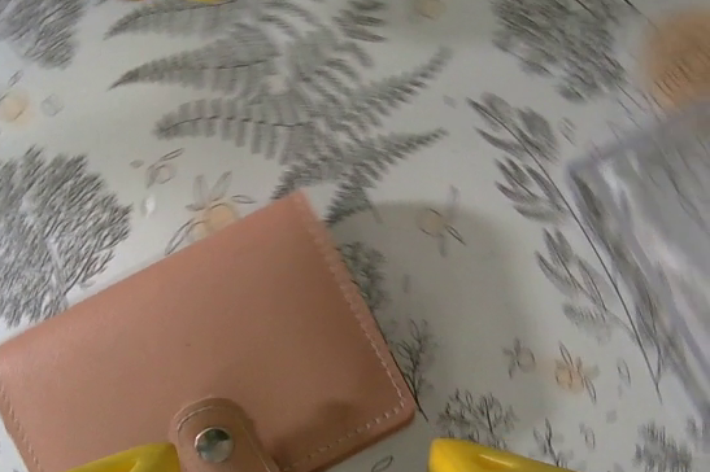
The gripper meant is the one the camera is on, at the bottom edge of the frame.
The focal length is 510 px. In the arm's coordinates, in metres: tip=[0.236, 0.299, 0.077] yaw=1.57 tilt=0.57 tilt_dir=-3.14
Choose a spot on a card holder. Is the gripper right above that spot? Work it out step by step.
Card holder: pixel (240, 352)
Where the gripper would land: (304, 425)
Error right in the image ≈ -0.017 m
Error up in the image ≈ 0.020 m
Image right, in the arm's axes = (cos(yaw), sin(yaw)) = (cos(1.57), sin(1.57)) = (0.001, 1.000)
Image up, in the arm's axes = (-sin(yaw), cos(yaw)) = (-1.000, 0.001)
Move = error right × image right + error up × image up = -0.017 × (0.001, 1.000) + 0.020 × (-1.000, 0.001) = (-0.020, -0.017) m
Target = tip + move = (0.236, 0.299) + (-0.020, -0.017) = (0.216, 0.282) m
Distance to move = √((-0.020)² + (-0.017)²) = 0.026 m
Lined up (within 0.02 m)? 0.026 ≥ 0.02, so no
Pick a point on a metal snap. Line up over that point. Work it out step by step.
Metal snap: pixel (214, 442)
Where the gripper would land: (304, 425)
Error right in the image ≈ -0.023 m
Error up in the image ≈ -0.002 m
Image right, in the arm's axes = (cos(yaw), sin(yaw)) = (cos(1.57), sin(1.57)) = (0.001, 1.000)
Image up, in the arm's axes = (-sin(yaw), cos(yaw)) = (-1.000, 0.001)
Move = error right × image right + error up × image up = -0.023 × (0.001, 1.000) + (-0.002) × (-1.000, 0.001) = (0.002, -0.023) m
Target = tip + move = (0.236, 0.299) + (0.002, -0.023) = (0.238, 0.276) m
Distance to move = √(0.002² + (-0.023)²) = 0.023 m
Lined up already (within 0.02 m)? 0.023 ≥ 0.02, so no
